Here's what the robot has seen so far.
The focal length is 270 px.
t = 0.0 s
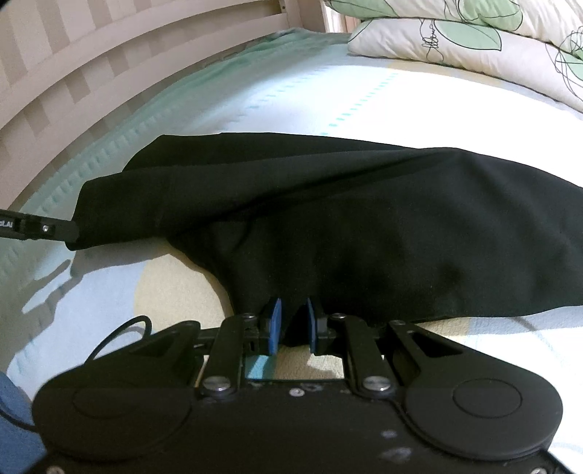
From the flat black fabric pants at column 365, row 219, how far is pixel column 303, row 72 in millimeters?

458 millimetres

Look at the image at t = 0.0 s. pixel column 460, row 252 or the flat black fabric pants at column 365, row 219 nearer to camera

Pixel column 460, row 252

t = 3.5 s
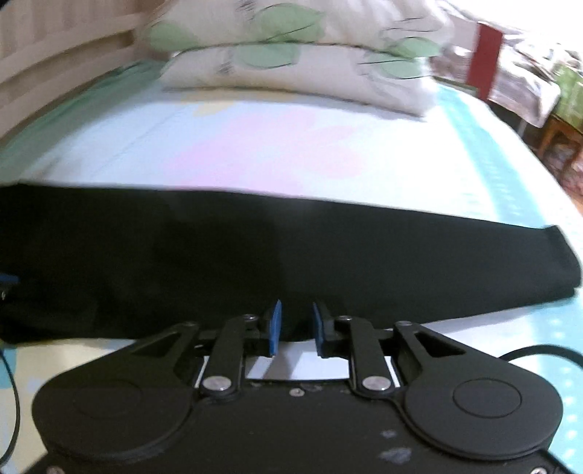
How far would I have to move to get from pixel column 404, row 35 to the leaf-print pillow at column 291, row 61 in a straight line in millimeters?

214 millimetres

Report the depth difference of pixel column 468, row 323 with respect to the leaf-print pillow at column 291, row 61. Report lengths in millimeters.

-256 millimetres

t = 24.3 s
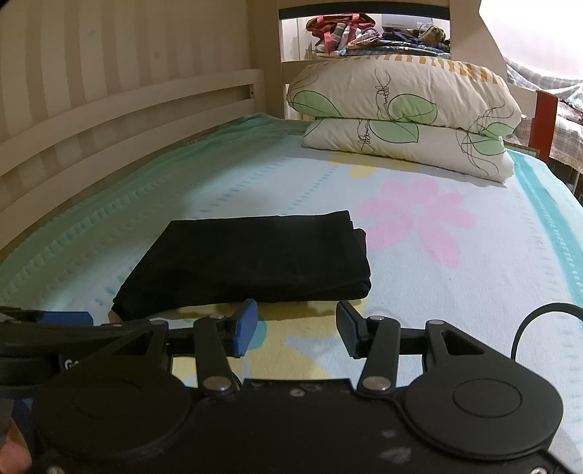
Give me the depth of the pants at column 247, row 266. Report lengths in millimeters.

345 millimetres

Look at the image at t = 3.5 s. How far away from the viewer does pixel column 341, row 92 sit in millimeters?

444 millimetres

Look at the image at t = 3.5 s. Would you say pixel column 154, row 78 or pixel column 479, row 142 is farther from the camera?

Pixel column 154, row 78

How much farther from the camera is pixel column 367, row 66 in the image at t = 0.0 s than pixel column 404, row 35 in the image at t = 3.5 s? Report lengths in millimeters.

106 millimetres

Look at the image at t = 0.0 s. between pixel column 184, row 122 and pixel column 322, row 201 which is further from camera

Pixel column 184, row 122

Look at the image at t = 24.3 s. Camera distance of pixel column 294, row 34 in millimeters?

1191 millimetres

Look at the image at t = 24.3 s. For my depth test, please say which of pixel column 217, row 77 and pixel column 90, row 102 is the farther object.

Pixel column 217, row 77

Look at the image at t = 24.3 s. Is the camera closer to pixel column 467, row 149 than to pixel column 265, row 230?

No

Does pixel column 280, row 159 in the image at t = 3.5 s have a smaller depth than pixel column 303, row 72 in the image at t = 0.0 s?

Yes

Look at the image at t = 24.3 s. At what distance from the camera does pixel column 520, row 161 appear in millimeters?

723 millimetres

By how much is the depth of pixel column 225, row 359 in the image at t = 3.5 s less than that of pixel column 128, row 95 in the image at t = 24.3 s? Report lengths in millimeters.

509 millimetres

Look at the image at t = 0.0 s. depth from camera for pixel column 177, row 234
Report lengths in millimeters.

208 millimetres

